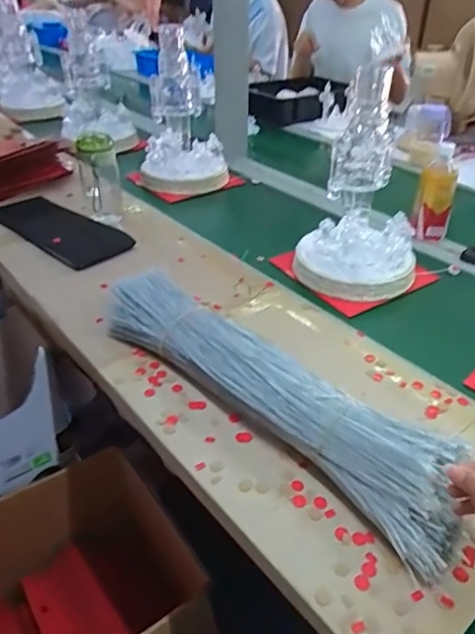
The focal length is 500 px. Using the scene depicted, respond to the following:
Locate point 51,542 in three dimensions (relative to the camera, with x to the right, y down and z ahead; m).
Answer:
(-0.313, 0.381, 0.863)

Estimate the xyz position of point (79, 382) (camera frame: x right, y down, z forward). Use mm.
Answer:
(-284, 118, 923)

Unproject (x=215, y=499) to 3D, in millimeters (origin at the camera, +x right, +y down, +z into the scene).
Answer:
(-22, 188, 516)

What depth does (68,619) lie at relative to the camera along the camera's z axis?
860 millimetres

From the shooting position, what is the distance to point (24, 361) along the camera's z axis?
1.030m

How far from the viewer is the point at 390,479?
18.73 inches

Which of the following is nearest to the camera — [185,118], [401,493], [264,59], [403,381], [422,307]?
[401,493]

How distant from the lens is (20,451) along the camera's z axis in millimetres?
875

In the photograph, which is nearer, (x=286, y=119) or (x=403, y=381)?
(x=403, y=381)

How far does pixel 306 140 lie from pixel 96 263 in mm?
1062

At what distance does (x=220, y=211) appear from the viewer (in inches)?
48.95

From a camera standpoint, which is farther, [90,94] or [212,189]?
[90,94]

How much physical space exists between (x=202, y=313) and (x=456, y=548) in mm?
411

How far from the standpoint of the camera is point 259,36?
7.374 ft

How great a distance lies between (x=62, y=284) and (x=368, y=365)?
53.7cm

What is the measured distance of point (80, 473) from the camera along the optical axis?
2.903 ft

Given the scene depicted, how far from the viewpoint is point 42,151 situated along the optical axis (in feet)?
3.908

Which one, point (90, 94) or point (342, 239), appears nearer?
point (342, 239)

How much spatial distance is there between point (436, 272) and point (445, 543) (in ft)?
1.835

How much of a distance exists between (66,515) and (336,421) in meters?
0.576

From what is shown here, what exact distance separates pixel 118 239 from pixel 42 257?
13.9cm

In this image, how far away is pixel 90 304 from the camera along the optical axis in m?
0.838

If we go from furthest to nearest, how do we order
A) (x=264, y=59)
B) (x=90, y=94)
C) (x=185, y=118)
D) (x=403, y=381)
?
(x=264, y=59)
(x=90, y=94)
(x=185, y=118)
(x=403, y=381)
